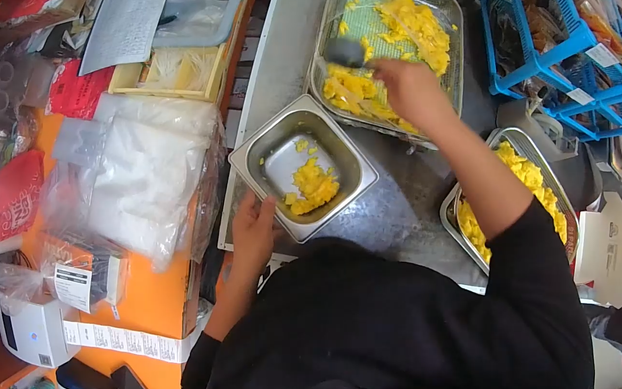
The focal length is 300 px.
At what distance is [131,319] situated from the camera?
1.738 feet

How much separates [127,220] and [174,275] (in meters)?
0.147

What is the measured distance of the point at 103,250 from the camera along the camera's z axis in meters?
0.484

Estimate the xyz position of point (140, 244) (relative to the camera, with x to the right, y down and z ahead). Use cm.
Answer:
(-32.0, 8.8, 49.3)

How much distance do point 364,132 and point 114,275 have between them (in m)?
0.569

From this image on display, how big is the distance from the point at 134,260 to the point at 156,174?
19.6 centimetres

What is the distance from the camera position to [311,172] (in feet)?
1.717

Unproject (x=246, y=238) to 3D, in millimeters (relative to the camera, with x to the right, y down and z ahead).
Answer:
(-87, 59, 390)

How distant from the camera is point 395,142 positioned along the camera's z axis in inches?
21.02

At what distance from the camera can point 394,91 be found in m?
0.349

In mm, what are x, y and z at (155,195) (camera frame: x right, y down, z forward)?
(-297, -3, 519)

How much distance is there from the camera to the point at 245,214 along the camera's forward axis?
413 mm

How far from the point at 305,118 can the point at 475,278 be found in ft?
1.528

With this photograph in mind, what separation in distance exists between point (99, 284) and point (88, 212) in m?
0.159

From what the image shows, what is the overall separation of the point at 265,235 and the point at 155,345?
1.347ft

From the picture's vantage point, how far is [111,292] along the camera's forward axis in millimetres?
497

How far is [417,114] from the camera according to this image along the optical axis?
33.7 cm

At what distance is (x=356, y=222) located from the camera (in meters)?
0.544
